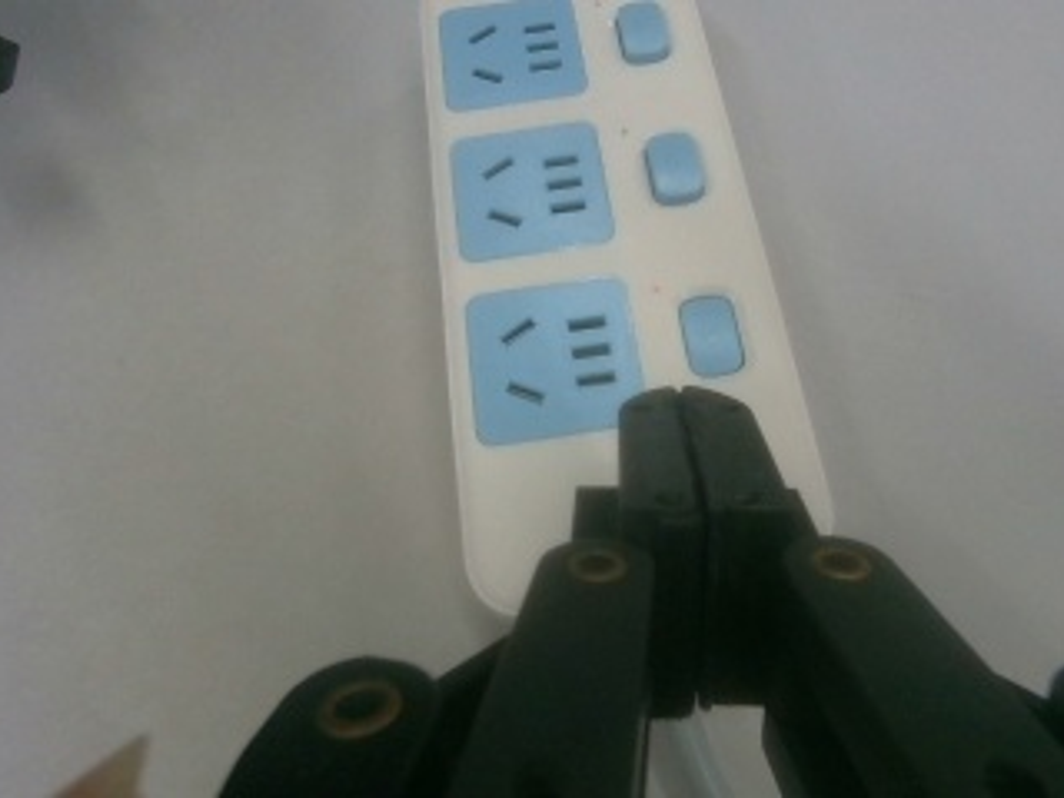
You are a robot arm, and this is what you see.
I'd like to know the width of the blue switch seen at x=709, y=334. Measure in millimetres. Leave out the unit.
11

